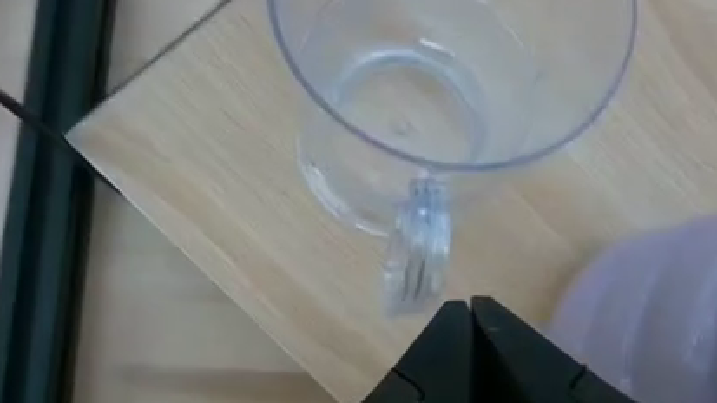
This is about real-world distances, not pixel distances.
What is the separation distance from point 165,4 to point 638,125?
18.1 cm

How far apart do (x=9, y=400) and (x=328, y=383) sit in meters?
0.10

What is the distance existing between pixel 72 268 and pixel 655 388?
18.2cm

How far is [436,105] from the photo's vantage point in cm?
18.2

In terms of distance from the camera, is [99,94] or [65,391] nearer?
[65,391]

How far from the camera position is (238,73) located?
0.18 m

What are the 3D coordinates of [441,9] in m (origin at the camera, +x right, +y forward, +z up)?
(0.028, 0.190, 0.064)

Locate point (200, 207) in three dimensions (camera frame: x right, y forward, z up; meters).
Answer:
(-0.046, 0.168, -0.002)

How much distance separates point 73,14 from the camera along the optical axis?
212mm

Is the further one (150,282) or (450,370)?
(150,282)

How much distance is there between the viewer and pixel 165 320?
0.20 metres

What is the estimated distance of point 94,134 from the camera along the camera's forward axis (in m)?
0.17

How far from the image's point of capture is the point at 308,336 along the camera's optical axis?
16.2 centimetres

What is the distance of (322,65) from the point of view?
0.595 ft

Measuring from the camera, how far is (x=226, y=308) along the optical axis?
202mm

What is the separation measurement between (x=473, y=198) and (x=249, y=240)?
7.0 centimetres

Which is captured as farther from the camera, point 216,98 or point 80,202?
point 80,202
